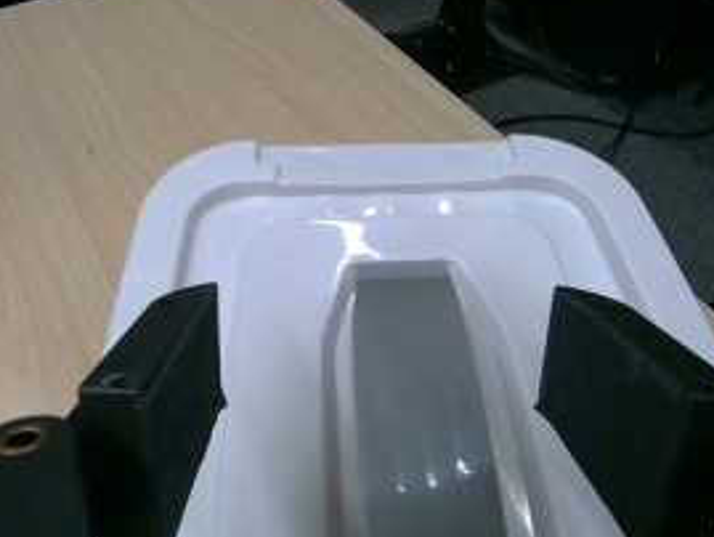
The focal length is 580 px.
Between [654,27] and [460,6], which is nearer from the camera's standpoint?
[654,27]

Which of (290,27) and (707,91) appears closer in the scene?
(290,27)

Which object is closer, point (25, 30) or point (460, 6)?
point (25, 30)

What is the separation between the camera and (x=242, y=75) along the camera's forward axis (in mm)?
457

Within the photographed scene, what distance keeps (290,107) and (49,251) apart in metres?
0.200

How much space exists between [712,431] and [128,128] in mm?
417

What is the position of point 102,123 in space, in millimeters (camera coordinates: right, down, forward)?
(-186, -106, 413)

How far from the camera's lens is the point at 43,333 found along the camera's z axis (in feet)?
1.002

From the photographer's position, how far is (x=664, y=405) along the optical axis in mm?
73

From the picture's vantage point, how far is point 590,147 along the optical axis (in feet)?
4.892

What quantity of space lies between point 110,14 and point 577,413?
0.540m

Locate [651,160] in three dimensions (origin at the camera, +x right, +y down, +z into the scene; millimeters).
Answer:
(726, -265, 1466)

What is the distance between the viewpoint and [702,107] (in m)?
1.600

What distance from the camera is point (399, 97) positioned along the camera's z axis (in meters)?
0.449

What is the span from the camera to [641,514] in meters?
0.076

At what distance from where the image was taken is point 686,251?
1289mm

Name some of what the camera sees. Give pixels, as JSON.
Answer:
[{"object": "grey handle", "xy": [415, 389]}]

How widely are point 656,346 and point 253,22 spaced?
0.498 meters
